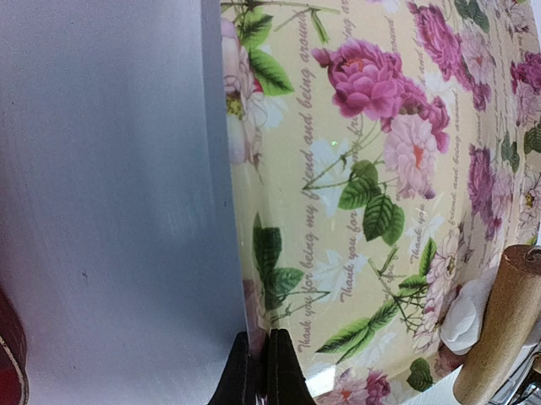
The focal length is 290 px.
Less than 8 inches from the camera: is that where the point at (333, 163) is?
Yes.
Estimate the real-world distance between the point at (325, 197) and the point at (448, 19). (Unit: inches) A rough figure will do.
4 inches.
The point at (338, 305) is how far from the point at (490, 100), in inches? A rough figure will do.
5 inches.
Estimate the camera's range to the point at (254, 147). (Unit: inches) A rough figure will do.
3 inches.
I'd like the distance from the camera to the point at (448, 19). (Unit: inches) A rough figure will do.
4 inches.
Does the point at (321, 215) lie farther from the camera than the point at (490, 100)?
No.
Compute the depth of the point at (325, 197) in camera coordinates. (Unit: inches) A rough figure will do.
4 inches.
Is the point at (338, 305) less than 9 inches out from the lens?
Yes.
